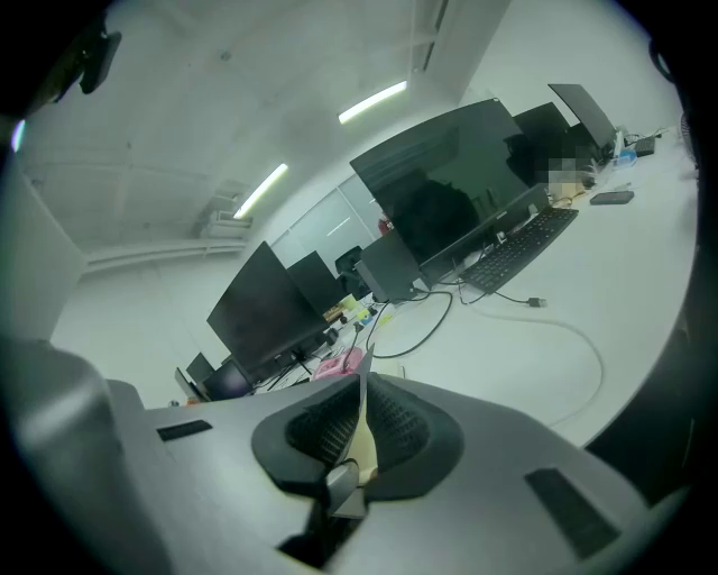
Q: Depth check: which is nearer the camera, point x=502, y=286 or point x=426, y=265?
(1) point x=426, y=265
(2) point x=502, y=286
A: (2) point x=502, y=286
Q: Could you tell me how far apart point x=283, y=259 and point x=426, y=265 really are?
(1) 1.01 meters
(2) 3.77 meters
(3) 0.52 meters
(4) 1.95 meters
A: (2) 3.77 meters
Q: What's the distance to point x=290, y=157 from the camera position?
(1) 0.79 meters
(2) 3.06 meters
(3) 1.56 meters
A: (2) 3.06 meters
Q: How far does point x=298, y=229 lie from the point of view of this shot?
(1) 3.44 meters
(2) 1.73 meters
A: (1) 3.44 meters
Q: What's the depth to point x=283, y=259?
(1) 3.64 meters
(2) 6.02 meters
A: (1) 3.64 meters
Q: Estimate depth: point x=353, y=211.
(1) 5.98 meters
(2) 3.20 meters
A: (2) 3.20 meters
